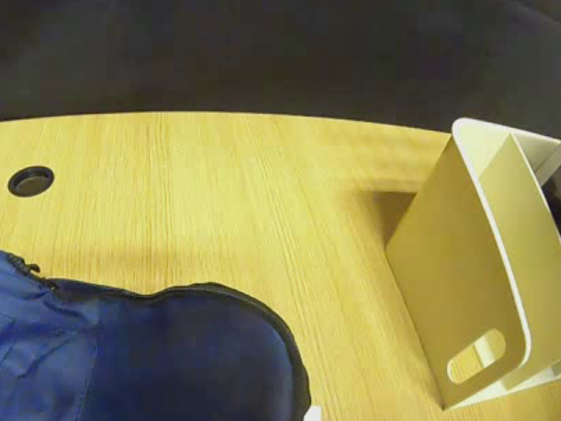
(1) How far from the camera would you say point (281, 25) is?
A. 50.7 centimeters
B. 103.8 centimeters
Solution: A
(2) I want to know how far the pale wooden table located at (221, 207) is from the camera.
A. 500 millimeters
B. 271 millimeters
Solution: A
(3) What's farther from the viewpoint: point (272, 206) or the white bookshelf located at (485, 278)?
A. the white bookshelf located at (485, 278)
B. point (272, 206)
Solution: B
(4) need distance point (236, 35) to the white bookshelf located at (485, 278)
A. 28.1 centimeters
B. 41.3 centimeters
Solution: B
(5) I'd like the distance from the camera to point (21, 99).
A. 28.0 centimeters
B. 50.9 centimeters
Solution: B
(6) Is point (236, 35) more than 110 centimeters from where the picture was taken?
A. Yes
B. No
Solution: B
